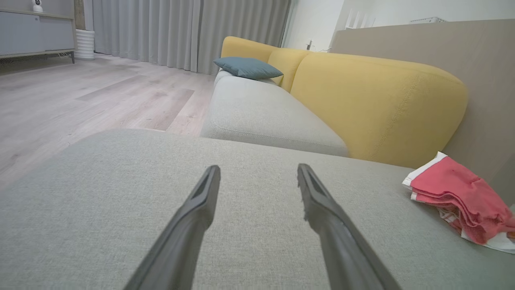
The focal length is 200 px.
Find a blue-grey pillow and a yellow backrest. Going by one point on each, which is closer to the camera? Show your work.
Blue-grey pillow: at (247, 67), depth: about 163.7 cm
Yellow backrest: at (390, 103), depth: about 65.9 cm
Depths: 65.9 < 163.7
Closer to the camera: yellow backrest
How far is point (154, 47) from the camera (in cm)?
322.3
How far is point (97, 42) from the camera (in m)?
3.06
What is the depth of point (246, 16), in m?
3.20
